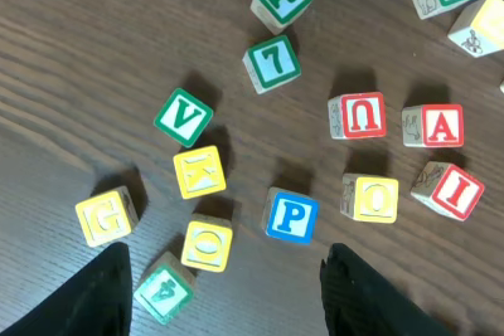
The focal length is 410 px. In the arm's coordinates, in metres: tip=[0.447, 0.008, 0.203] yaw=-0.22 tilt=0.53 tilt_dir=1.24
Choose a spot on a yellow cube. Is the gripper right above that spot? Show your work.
Yellow cube: at (198, 164)
Where the gripper would land: (204, 192)
Error right in the image ≈ -0.004 m
Error up in the image ≈ 0.019 m
Image right, in the arm's axes = (cos(yaw), sin(yaw)) = (cos(-0.22), sin(-0.22)) = (0.976, -0.218)
Image up, in the arm's axes = (-sin(yaw), cos(yaw)) = (0.218, 0.976)
Move = error right * image right + error up * image up = -0.004 * (0.976, -0.218) + 0.019 * (0.218, 0.976) = (0.000, 0.019) m
Goal = tip + move = (0.447, 0.008) + (0.000, 0.019) = (0.447, 0.027) m
Distance to move = sqrt(0.000^2 + 0.019^2) = 0.019 m
Lined up (within 0.02 m)? 0.019 < 0.02, so yes
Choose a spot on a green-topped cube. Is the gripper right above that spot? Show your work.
Green-topped cube: at (281, 0)
Where the gripper would land: (204, 192)
Error right in the image ≈ 0.051 m
Error up in the image ≈ 0.131 m
Image right, in the arm's axes = (cos(yaw), sin(yaw)) = (cos(-0.22), sin(-0.22)) = (0.976, -0.218)
Image up, in the arm's axes = (-sin(yaw), cos(yaw)) = (0.218, 0.976)
Move = error right * image right + error up * image up = 0.051 * (0.976, -0.218) + 0.131 * (0.218, 0.976) = (0.078, 0.117) m
Goal = tip + move = (0.447, 0.008) + (0.078, 0.117) = (0.525, 0.125) m
Distance to move = sqrt(0.078^2 + 0.117^2) = 0.141 m
Lined up (within 0.02 m)? 0.141 >= 0.02, so no
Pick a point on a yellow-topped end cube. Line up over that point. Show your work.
Yellow-topped end cube: at (209, 234)
Where the gripper would land: (204, 192)
Error right in the image ≈ 0.004 m
Error up in the image ≈ -0.028 m
Image right, in the arm's axes = (cos(yaw), sin(yaw)) = (cos(-0.22), sin(-0.22)) = (0.976, -0.218)
Image up, in the arm's axes = (-sin(yaw), cos(yaw)) = (0.218, 0.976)
Move = error right * image right + error up * image up = 0.004 * (0.976, -0.218) + (-0.028) * (0.218, 0.976) = (-0.002, -0.028) m
Goal = tip + move = (0.447, 0.008) + (-0.002, -0.028) = (0.445, -0.020) m
Distance to move = sqrt((-0.002)^2 + (-0.028)^2) = 0.028 m
Lined up before the move (within 0.02 m)? 0.028 >= 0.02, so no
